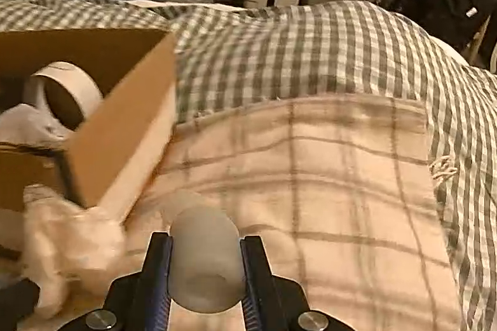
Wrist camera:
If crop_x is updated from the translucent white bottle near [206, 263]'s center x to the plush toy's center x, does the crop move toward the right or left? left
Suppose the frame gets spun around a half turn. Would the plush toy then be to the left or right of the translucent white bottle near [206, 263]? right
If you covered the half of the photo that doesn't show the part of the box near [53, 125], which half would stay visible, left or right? left
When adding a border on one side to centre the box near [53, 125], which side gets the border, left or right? left
